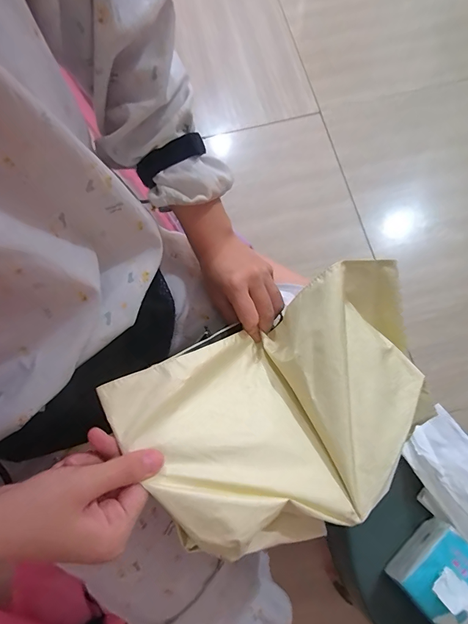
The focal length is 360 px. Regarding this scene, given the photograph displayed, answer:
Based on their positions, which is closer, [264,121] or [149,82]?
[149,82]

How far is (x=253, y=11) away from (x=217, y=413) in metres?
1.196

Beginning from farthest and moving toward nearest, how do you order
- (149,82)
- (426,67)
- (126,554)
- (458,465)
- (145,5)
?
(426,67)
(458,465)
(126,554)
(149,82)
(145,5)

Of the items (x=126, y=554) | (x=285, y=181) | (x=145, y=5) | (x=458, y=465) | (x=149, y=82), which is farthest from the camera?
(x=285, y=181)

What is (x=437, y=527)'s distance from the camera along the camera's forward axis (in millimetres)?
414

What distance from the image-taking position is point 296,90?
37.54 inches

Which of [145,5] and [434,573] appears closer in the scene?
[145,5]

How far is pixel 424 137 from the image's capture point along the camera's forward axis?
0.995 metres

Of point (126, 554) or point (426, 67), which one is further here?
point (426, 67)

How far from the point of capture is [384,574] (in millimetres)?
439

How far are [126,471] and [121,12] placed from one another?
33.3cm

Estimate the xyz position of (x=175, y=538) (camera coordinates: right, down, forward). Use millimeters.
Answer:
(-63, 244, 387)

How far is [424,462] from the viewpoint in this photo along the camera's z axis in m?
0.438

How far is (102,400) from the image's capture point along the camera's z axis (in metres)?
0.282

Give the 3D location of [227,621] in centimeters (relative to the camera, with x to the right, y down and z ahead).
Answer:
(-0.7, 34.6, 40.2)

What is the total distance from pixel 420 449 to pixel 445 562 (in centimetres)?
11.6

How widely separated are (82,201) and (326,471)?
294 millimetres

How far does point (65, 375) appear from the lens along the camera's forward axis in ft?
0.949

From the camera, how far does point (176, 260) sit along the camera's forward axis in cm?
43.1

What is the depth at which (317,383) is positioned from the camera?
31.9cm

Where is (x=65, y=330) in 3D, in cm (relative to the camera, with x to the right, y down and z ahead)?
(-13.7, 1.5, 29.3)

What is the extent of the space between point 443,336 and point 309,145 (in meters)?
0.565

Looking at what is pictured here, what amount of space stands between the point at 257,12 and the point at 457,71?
69.0 centimetres
